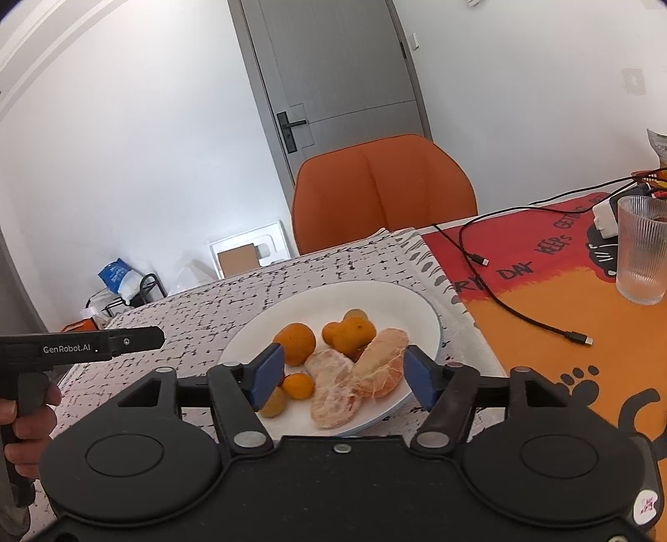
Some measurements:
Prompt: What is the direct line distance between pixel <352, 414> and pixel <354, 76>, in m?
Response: approx 1.692 metres

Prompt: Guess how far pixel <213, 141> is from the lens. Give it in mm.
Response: Roughly 1529 millimetres from the viewpoint.

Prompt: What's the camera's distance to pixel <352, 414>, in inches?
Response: Pixel <352, 414> sits about 8.4 inches away.

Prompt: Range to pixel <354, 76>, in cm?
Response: 143.4 centimetres.

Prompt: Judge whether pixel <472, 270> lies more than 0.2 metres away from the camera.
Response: yep

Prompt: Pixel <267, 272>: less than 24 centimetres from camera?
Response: nope

